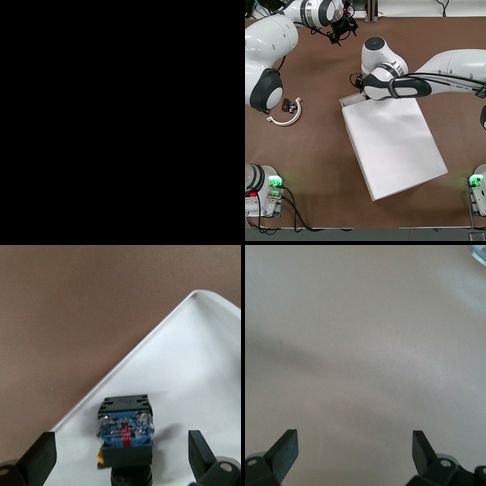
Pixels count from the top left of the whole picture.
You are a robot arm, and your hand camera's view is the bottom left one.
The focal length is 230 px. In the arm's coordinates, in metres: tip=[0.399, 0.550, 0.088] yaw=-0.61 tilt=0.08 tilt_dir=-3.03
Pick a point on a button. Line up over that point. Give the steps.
Button: at (125, 428)
Spot straight below the gripper: (124, 420)
Error right in the picture ≈ 0.000 m
Error up in the picture ≈ -0.006 m
Picture right, in the arm's axes = (cos(yaw), sin(yaw)) = (cos(-0.61), sin(-0.61)) = (0.820, -0.573)
Picture up, in the arm's axes = (-sin(yaw), cos(yaw)) = (0.573, 0.820)
Move = error right * picture right + error up * picture up = 0.000 * (0.820, -0.573) + (-0.006) * (0.573, 0.820) = (-0.003, -0.005) m
New position = tip + move = (0.399, 0.550) + (-0.003, -0.005) = (0.396, 0.545) m
Distance to move = sqrt((-0.003)^2 + (-0.005)^2) = 0.006 m
Already lined up (within 0.02 m)? 0.006 < 0.02, so yes
